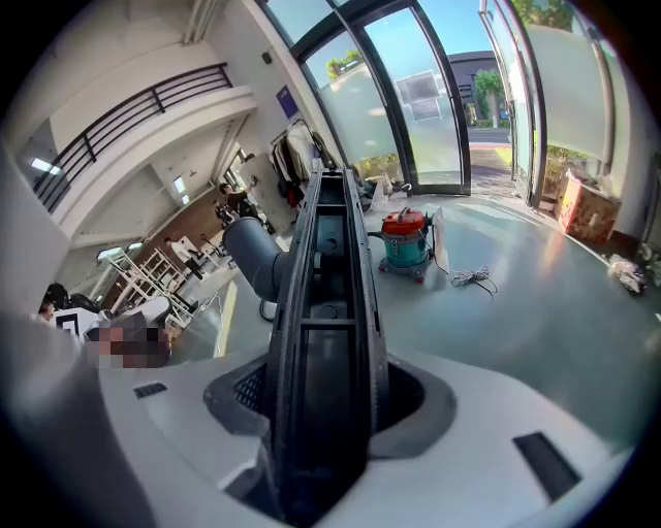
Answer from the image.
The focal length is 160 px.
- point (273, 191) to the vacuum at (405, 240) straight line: 9.7 feet
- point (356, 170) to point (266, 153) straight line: 6.2 feet
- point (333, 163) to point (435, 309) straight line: 6.6 feet
